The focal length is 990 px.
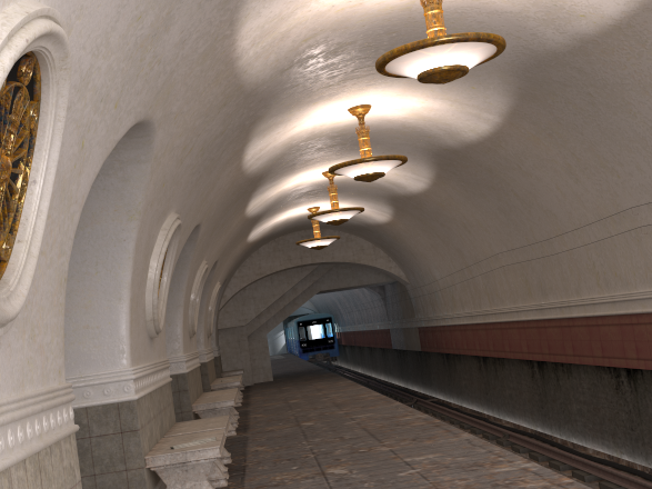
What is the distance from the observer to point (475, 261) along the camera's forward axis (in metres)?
18.9

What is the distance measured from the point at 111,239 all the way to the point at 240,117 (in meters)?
2.48

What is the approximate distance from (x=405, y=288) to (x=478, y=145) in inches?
610

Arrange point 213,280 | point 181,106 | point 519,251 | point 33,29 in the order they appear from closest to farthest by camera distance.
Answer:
point 33,29
point 181,106
point 519,251
point 213,280

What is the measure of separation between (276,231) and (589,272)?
491 inches

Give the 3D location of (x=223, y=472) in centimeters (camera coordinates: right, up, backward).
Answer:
(-100, -223, -958)

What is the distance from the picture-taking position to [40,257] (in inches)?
180

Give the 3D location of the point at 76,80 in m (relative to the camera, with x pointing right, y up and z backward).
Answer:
(-1.13, 0.74, -4.46)

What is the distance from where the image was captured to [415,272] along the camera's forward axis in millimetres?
25182

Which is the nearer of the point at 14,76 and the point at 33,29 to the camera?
the point at 33,29

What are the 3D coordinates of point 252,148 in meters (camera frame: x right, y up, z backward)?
(-0.89, 1.16, -11.89)

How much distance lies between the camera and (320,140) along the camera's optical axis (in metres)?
14.1

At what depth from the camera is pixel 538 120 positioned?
11.4m

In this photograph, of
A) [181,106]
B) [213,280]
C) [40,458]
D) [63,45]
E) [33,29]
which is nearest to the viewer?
[33,29]

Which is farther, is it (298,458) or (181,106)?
(298,458)

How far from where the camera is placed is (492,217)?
1617 centimetres

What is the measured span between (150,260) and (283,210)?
1192cm

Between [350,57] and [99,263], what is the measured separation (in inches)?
141

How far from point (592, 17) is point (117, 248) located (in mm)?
4431

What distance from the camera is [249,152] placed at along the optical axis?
39.3 ft

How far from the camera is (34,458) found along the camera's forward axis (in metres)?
4.21

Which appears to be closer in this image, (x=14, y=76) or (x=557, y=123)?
(x=14, y=76)

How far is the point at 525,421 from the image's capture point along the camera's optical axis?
1791 cm
